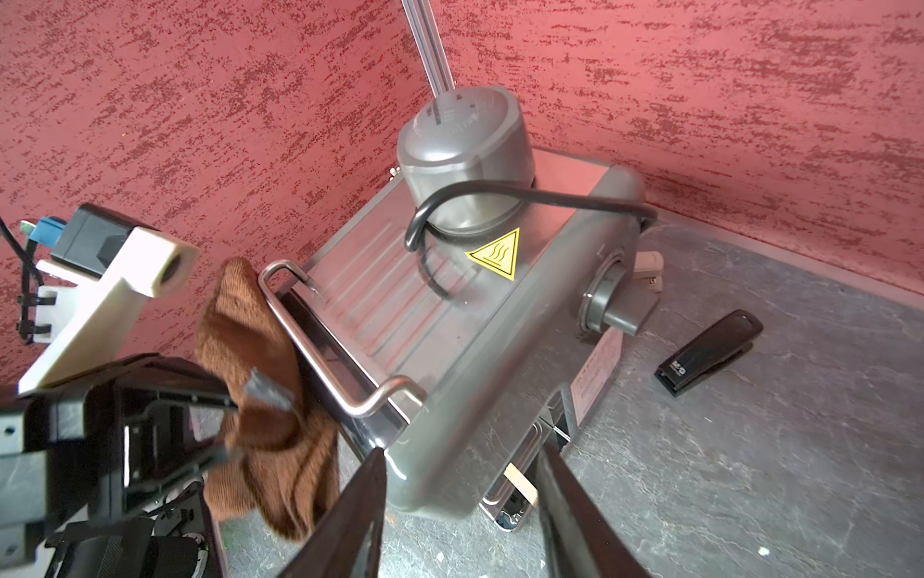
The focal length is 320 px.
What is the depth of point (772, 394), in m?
0.32
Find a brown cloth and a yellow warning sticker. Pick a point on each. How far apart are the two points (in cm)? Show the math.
Brown cloth: pixel (280, 474), depth ≈ 19.0 cm
Yellow warning sticker: pixel (495, 256), depth ≈ 17.3 cm
Difference across the image ≈ 17.1 cm
Depth difference = 19.0 − 17.3 = 1.7 cm
Total distance = √(difference across the image² + depth difference²) = √(17.1² + 1.7²) = 17.2 cm
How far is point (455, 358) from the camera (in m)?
0.15
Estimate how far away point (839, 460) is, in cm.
28.4
